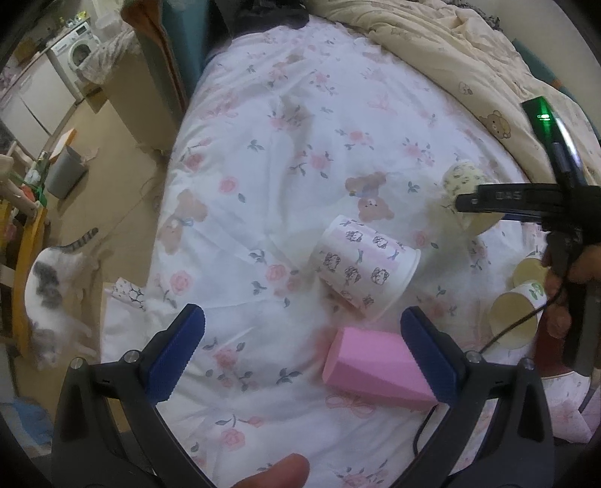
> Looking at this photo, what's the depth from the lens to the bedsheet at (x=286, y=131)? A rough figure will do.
approx. 256 millimetres
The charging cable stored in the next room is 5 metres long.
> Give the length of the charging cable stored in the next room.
5 metres
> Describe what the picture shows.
Several cups lie on a bed with a floral sheet, with an open gripper in the foreground, a second handheld device at the right and a cat on the floor at the left.
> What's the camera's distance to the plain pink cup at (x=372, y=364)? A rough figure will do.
approx. 136 millimetres
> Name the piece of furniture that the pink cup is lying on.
A bed
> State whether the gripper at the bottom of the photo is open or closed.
Open
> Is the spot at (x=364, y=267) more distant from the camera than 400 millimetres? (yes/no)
no
